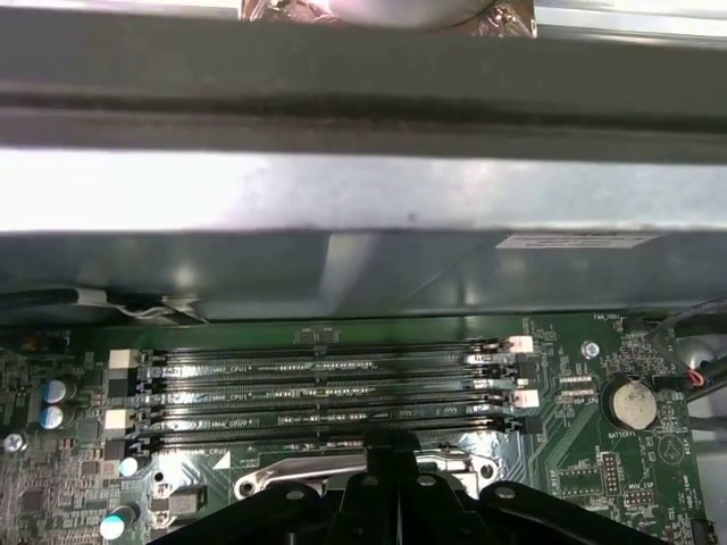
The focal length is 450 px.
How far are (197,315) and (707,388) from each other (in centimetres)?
23.4

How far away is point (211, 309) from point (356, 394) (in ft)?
0.213

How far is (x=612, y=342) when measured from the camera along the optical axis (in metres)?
0.200

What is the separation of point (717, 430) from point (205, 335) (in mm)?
243

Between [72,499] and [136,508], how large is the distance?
0.076 ft

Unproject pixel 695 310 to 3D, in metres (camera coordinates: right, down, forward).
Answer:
(0.150, 0.014, 0.200)

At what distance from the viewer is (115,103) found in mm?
36

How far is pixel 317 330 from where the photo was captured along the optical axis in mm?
184

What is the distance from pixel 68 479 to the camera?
163mm

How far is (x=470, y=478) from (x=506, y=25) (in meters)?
0.226

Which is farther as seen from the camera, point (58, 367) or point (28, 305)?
point (58, 367)

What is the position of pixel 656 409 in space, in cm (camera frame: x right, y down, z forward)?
(12.6, 5.6, 19.0)

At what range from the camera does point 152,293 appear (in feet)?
0.466

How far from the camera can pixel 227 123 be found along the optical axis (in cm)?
3.8

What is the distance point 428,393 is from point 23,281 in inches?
5.58

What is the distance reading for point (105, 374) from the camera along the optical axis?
6.77 inches

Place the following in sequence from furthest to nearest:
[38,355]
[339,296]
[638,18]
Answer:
[638,18] → [38,355] → [339,296]

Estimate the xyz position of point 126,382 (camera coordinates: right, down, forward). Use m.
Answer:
(-0.082, 0.036, 0.155)

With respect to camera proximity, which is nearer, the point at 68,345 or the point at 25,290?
the point at 25,290

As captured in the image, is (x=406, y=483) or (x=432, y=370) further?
(x=432, y=370)

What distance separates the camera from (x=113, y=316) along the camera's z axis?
0.536ft

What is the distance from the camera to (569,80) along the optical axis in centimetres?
4.1

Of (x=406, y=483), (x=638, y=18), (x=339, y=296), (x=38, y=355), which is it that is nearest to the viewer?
(x=406, y=483)
